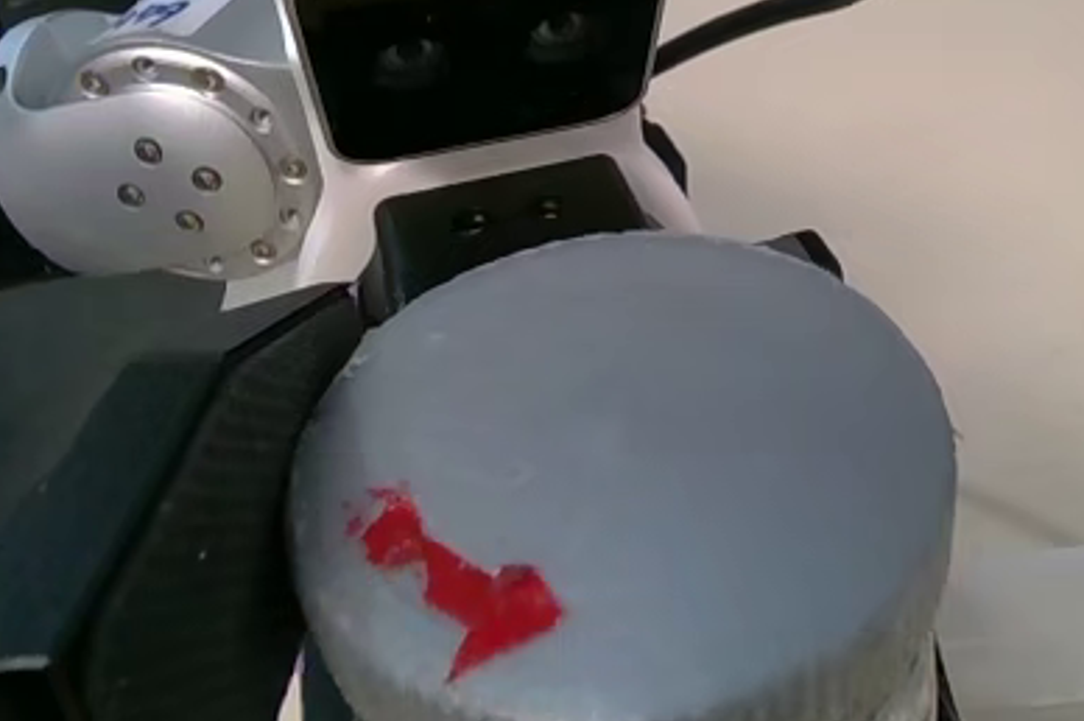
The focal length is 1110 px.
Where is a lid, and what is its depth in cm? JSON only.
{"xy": [638, 459], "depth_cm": 7.6}
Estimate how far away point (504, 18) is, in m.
0.128
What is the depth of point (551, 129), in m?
0.153
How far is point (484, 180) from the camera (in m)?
0.151
